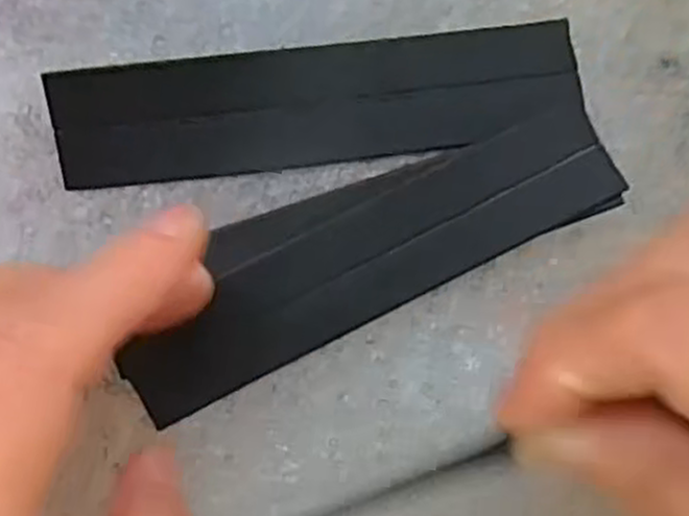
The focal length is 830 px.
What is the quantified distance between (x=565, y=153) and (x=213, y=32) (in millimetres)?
88

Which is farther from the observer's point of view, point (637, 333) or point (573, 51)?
point (573, 51)

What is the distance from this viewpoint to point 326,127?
0.20 metres

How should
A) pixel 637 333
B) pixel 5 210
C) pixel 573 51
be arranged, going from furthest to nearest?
pixel 573 51 → pixel 5 210 → pixel 637 333

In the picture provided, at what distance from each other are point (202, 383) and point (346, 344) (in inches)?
1.42

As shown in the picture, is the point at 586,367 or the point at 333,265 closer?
the point at 586,367

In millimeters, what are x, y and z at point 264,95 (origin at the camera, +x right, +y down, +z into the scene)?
(-19, -37, 200)

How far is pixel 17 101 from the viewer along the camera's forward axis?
0.637 ft

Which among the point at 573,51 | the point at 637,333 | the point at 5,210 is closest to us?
the point at 637,333

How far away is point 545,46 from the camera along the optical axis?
0.21 metres

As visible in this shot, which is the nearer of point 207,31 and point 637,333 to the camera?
point 637,333

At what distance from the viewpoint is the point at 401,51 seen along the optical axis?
0.21m

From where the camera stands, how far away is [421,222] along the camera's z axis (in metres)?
0.20

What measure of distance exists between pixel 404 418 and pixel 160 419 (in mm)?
59

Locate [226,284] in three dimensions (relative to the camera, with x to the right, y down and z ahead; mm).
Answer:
(-28, 7, 193)

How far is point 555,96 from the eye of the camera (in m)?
0.21

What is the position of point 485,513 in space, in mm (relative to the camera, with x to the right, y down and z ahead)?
(36, 65, 206)

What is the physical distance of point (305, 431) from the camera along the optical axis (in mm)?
199

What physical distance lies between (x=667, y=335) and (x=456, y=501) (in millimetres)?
99

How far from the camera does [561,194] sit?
204mm

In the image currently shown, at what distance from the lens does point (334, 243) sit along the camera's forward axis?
20.0cm

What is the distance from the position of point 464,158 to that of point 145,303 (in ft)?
0.31
